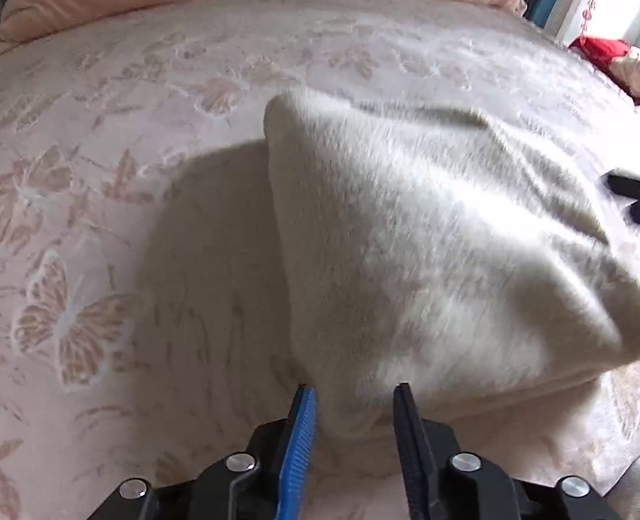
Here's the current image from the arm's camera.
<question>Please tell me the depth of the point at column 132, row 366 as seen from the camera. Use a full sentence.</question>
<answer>The depth of the point at column 132, row 366 is 18.4 centimetres.</answer>
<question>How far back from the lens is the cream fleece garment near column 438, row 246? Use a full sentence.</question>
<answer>Seen from the camera, the cream fleece garment near column 438, row 246 lies at a depth of 16.4 centimetres.</answer>
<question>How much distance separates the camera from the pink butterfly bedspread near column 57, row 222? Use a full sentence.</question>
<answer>The pink butterfly bedspread near column 57, row 222 appears at a camera distance of 23.7 centimetres.</answer>
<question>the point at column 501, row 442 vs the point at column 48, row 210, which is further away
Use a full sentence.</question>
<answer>Checking the point at column 501, row 442 against the point at column 48, row 210, the farther from the camera turns out to be the point at column 48, row 210.</answer>
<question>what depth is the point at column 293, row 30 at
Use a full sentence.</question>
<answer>The estimated depth of the point at column 293, row 30 from the camera is 52.5 centimetres.</answer>
